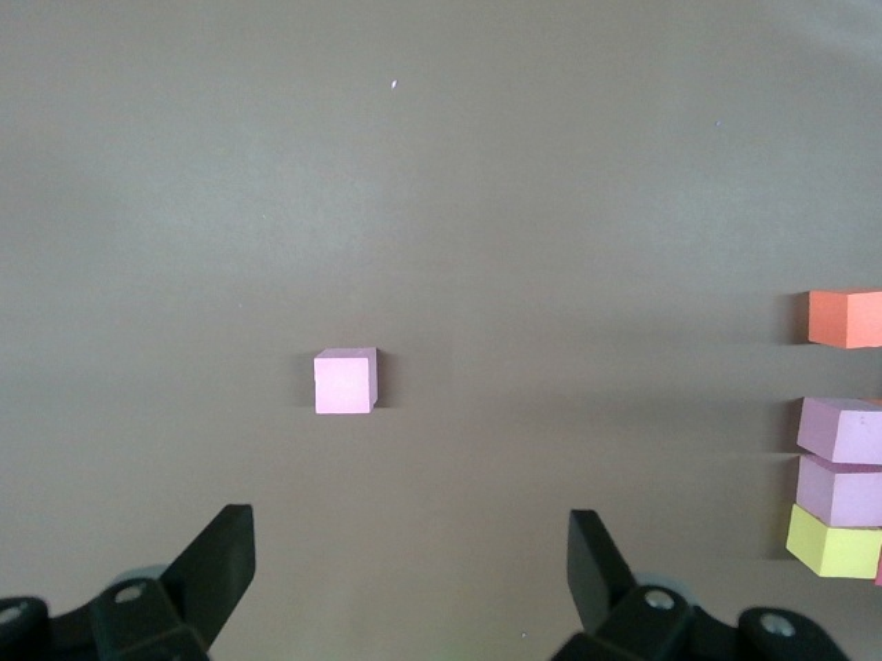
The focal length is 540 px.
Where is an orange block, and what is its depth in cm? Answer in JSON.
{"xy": [844, 317], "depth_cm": 56.0}
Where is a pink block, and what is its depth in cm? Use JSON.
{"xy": [345, 371], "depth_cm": 57.5}
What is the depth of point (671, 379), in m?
0.631
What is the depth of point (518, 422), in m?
0.641
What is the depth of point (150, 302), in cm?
62.8
